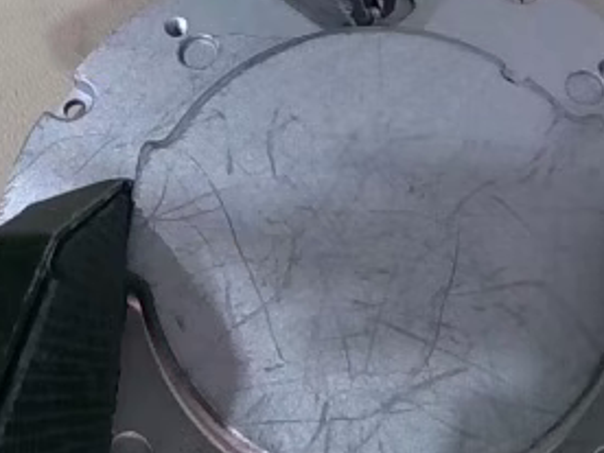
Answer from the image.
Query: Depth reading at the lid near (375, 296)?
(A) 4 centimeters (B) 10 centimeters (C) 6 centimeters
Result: (B)
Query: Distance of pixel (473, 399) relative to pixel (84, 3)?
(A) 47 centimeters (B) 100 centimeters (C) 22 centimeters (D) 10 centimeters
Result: (D)
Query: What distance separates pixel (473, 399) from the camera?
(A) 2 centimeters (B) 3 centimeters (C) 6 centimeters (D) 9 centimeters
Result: (D)
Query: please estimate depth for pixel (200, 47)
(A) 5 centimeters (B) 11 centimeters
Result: (B)
